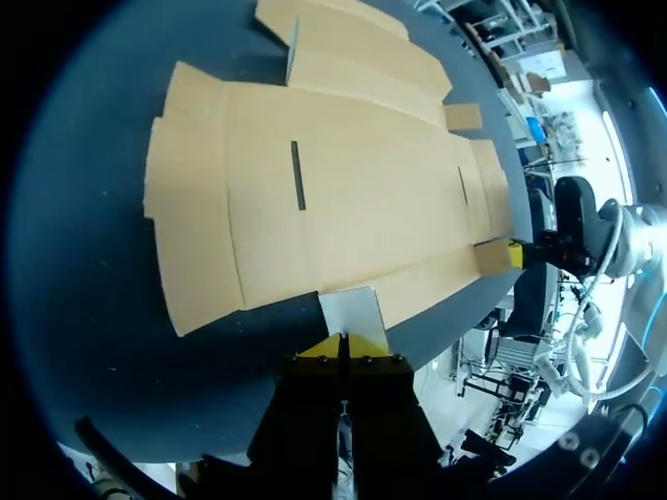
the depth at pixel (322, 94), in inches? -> 5.2 inches
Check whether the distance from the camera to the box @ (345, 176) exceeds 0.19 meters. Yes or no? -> no
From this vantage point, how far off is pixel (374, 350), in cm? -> 8.9 centimeters
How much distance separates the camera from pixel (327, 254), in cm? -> 13.1 centimeters
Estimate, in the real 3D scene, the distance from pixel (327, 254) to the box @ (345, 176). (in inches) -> 2.1 inches
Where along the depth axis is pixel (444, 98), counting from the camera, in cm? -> 22.2 centimeters
